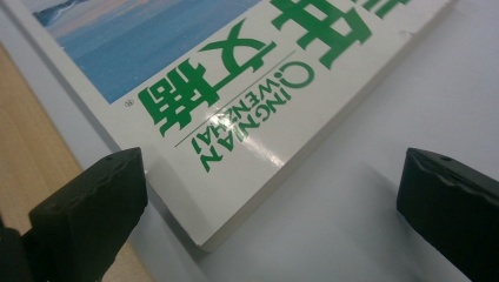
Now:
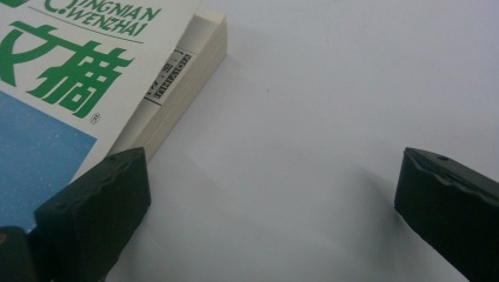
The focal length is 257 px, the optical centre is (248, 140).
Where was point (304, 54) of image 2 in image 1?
out of view
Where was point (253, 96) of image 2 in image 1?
out of view
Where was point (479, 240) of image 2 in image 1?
on the gripper
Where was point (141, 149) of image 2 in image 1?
on the gripper
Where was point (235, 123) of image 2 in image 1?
out of view
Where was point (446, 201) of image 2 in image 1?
on the gripper
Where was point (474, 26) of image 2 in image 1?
out of view
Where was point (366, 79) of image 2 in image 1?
out of view
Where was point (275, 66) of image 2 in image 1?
out of view
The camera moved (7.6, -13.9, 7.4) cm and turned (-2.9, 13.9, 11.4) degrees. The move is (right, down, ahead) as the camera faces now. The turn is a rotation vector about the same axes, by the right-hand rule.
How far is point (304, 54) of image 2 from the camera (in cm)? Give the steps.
Same point in image 1: out of view, so can't triangulate
Estimated depth: about 13.1 cm
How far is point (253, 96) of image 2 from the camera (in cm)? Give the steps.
Same point in image 1: out of view, so can't triangulate
Estimated depth: about 11.8 cm
